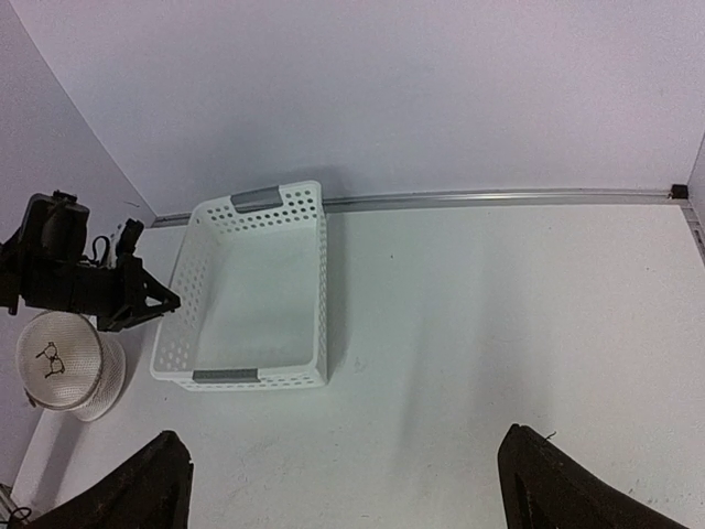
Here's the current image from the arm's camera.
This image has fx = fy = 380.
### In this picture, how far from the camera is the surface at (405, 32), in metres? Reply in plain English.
0.426 m or so.

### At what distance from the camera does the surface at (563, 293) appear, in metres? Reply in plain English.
Roughly 0.415 m from the viewpoint.

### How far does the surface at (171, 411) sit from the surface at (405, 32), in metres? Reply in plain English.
Approximately 0.615 m.

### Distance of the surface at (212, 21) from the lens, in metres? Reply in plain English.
About 0.464 m.

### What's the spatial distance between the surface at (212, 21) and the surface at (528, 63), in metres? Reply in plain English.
Around 0.455 m, point to point.

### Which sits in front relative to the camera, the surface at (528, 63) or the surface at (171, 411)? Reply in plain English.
Closer: the surface at (528, 63)

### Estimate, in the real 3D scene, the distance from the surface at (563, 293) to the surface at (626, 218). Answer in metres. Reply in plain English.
~0.176 m

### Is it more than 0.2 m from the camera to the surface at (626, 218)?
yes

